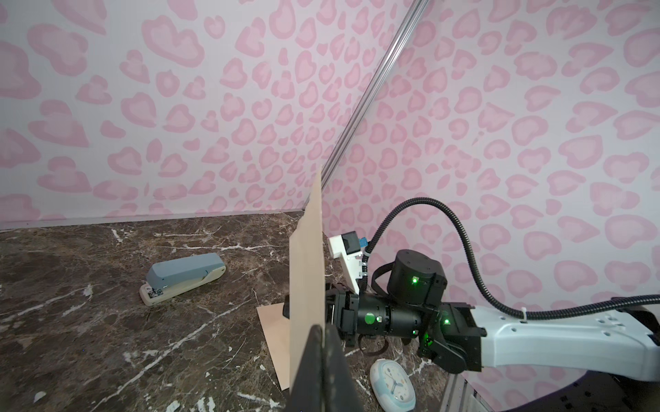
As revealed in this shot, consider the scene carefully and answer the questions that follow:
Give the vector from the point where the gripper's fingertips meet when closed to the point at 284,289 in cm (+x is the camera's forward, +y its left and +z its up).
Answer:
(50.7, 9.4, -15.5)

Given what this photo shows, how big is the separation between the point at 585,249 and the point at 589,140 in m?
0.241

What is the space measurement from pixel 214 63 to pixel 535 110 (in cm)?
79.3

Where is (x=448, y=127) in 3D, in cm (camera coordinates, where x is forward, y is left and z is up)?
(71.8, -39.6, 22.7)

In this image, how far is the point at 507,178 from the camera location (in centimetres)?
63.5

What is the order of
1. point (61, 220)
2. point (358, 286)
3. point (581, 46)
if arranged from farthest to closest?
point (581, 46)
point (61, 220)
point (358, 286)

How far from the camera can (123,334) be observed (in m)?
0.365

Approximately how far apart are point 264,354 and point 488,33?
37.64 inches

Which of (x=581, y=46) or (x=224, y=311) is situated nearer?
(x=224, y=311)

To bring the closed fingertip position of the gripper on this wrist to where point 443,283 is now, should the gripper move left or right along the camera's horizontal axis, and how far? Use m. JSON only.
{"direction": "right", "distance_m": 0.169}

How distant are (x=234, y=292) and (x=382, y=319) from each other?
1.122 feet

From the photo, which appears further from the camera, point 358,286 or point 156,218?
point 156,218

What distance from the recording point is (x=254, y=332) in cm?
47.6

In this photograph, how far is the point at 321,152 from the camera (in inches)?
34.92

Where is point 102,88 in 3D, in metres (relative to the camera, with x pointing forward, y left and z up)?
(0.402, 0.381, 0.191)

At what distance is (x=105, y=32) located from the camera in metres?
0.368

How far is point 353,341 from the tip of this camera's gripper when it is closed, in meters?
0.255

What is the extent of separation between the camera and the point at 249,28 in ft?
1.630

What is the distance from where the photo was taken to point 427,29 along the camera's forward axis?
74.4 cm

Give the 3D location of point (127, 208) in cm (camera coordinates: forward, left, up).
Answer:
(54.2, 45.5, -0.6)

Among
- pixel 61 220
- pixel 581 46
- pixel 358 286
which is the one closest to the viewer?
pixel 358 286

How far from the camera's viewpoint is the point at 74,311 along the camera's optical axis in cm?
35.8

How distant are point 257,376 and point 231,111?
542 millimetres

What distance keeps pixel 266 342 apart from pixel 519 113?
32.44 inches

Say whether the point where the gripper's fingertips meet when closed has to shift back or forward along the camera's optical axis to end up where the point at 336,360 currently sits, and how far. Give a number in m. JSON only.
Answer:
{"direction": "back", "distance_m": 0.022}

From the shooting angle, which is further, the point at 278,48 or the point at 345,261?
the point at 278,48

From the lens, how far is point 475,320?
32.7cm
